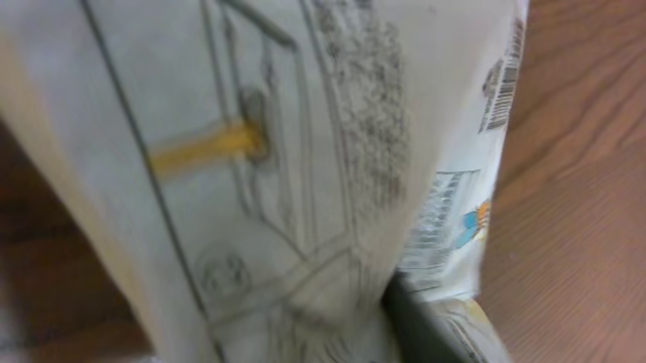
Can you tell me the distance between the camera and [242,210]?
0.070 meters

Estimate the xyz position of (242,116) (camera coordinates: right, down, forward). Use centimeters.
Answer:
(-1.6, -1.3, 6.8)

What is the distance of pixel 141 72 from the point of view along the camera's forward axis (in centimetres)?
6.2

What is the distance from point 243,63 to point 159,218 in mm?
36

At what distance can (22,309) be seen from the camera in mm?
72

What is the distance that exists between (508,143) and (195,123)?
0.142 meters

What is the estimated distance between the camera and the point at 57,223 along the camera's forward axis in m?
0.072

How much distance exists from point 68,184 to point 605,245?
297 mm

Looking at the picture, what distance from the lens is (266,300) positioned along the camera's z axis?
0.229ft

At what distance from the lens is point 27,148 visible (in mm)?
67

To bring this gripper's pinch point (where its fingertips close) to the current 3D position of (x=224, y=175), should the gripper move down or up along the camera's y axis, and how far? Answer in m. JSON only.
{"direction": "up", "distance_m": 0.036}

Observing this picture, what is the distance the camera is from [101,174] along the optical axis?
0.063 meters

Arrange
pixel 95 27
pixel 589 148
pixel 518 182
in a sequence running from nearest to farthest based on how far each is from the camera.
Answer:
pixel 95 27, pixel 518 182, pixel 589 148

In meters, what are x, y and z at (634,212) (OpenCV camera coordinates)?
(0.233, 0.024, 0.241)

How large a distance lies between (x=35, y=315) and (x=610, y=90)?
0.282 meters

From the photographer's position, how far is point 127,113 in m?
0.062

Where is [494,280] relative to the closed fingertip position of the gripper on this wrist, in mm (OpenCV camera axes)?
(87, 15, 67)

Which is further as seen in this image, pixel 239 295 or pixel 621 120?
pixel 621 120

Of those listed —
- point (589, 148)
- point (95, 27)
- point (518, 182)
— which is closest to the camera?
point (95, 27)

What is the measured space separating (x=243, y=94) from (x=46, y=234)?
54 millimetres

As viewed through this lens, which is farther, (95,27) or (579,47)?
(579,47)

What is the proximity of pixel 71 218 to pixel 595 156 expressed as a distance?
0.844 feet

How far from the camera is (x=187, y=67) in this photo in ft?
0.211

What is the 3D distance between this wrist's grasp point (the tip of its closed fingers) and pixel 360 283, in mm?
21

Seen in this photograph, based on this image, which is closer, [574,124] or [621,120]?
[574,124]

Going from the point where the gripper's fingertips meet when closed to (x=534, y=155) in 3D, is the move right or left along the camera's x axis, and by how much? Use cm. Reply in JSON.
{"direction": "right", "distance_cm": 10.8}

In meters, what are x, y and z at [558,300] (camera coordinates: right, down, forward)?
(0.147, 0.075, 0.200)
